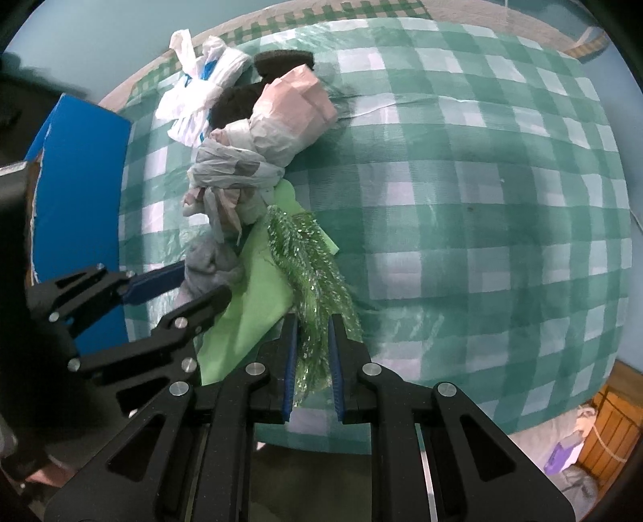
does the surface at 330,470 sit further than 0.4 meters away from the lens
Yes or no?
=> no
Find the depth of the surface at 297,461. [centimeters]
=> 16.6 centimeters
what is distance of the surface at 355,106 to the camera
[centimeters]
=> 15.4 centimeters
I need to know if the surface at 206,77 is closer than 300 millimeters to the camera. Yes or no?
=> yes
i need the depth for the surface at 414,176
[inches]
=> 5.8 inches
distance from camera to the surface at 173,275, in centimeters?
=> 15.0 centimeters
